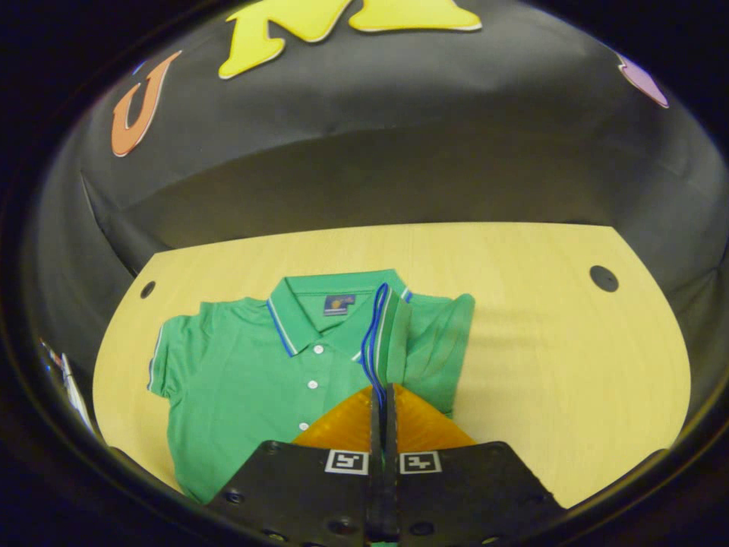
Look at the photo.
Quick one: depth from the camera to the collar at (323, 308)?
Around 27.9 centimetres.
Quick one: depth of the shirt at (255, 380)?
Around 21.8 centimetres.
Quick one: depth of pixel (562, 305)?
Around 21.7 centimetres.
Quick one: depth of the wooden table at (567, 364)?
Around 16.4 centimetres.
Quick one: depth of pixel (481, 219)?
Around 34.6 centimetres.
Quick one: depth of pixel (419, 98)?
Around 19.6 centimetres.
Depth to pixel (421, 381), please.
The camera is 18.9 centimetres from pixel (421, 381).
